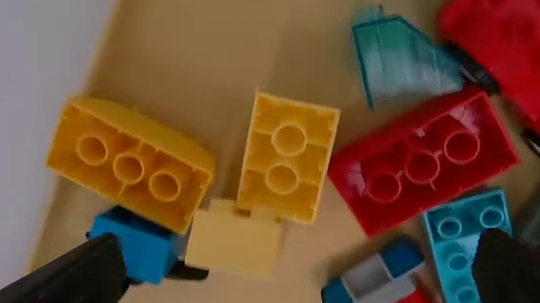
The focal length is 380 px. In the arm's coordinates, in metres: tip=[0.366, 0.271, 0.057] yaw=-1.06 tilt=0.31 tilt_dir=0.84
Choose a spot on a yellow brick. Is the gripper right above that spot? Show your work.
Yellow brick: at (288, 159)
Going straight down, the gripper lands at: (314, 173)
Error right in the picture ≈ -0.011 m
Error up in the picture ≈ 0.006 m
Picture right, in the arm's axes = (cos(yaw), sin(yaw)) = (cos(-1.06), sin(-1.06)) = (0.489, -0.872)
Picture up, in the arm's axes = (-sin(yaw), cos(yaw)) = (0.872, 0.489)
Move = error right * picture right + error up * picture up = -0.011 * (0.489, -0.872) + 0.006 * (0.872, 0.489) = (0.000, 0.013) m
Target = tip + move = (0.366, 0.271) + (0.000, 0.013) = (0.366, 0.284) m
Distance to move = sqrt(0.000^2 + 0.013^2) = 0.013 m
Lined up (within 0.02 m)? 0.013 < 0.02, so yes
